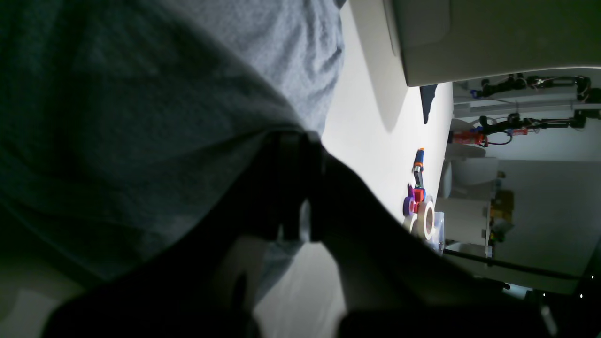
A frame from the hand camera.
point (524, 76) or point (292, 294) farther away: point (524, 76)
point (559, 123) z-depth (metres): 1.55
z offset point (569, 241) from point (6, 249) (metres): 3.43
